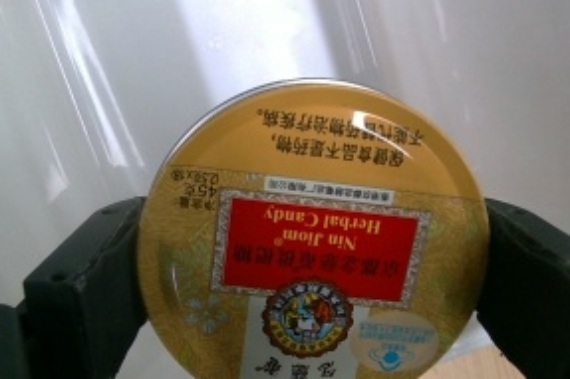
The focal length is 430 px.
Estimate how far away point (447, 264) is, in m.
0.085
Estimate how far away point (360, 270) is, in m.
0.084
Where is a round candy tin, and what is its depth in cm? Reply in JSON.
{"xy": [314, 237], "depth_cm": 8.2}
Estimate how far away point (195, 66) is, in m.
0.212
